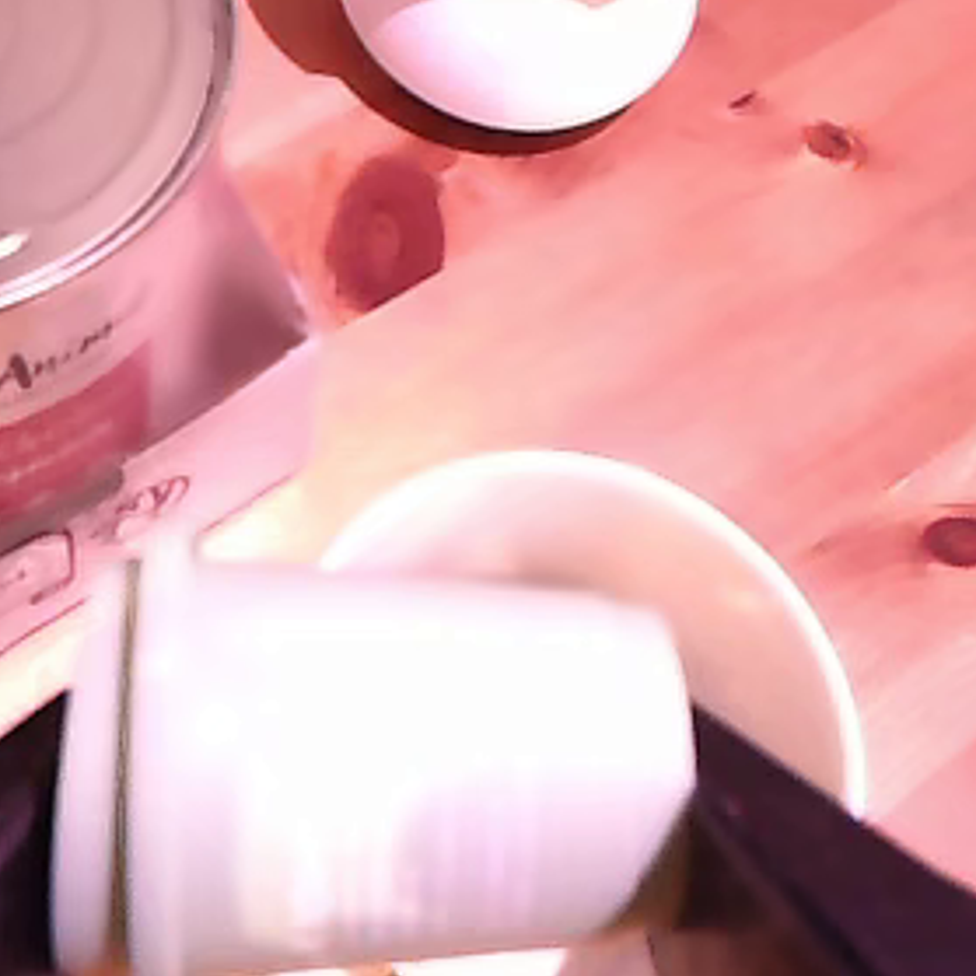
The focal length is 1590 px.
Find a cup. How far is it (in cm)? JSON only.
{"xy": [323, 771], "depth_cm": 9.8}
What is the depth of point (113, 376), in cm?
23.1
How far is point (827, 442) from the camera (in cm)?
32.7
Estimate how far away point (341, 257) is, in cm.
33.8
